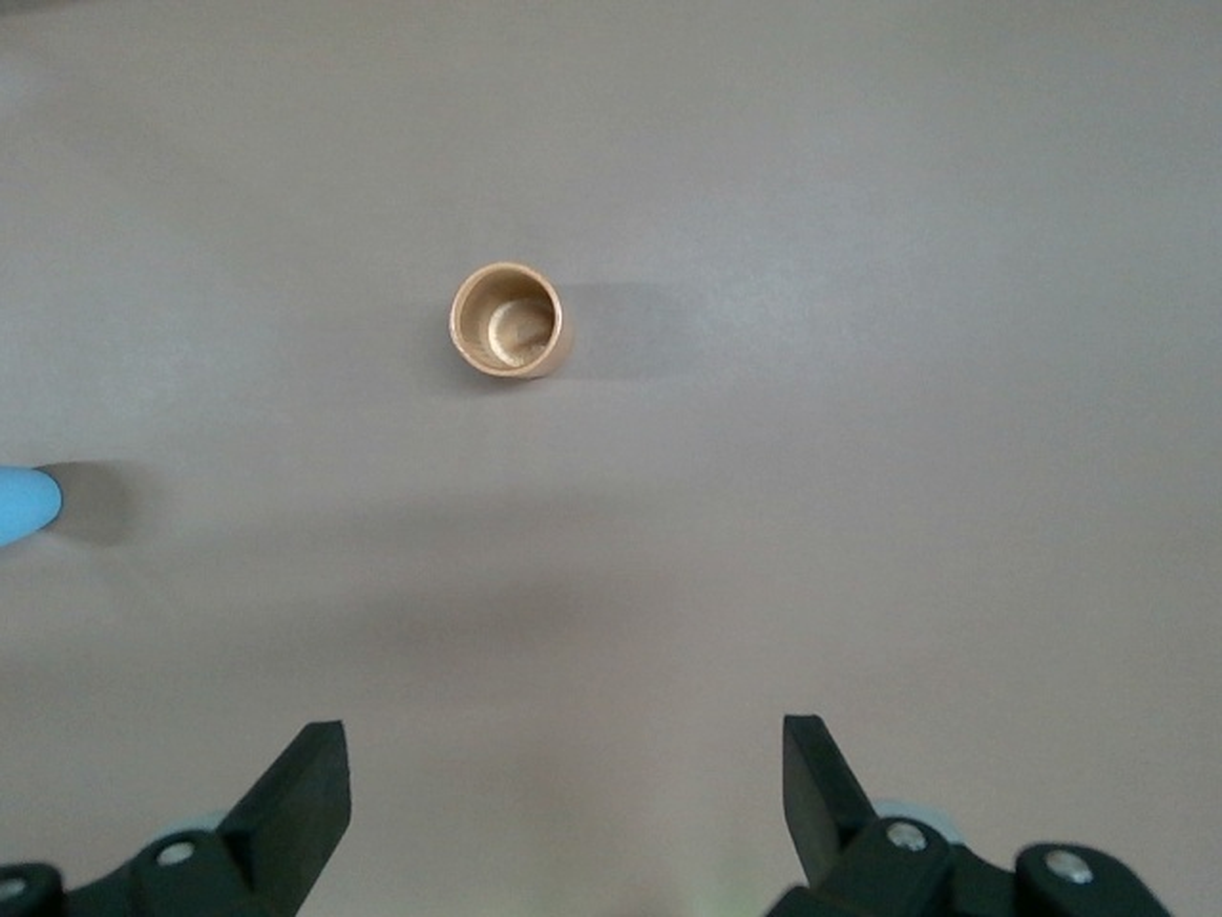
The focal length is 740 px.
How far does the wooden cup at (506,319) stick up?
4.9 inches
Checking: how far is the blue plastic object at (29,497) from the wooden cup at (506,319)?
17.5 inches
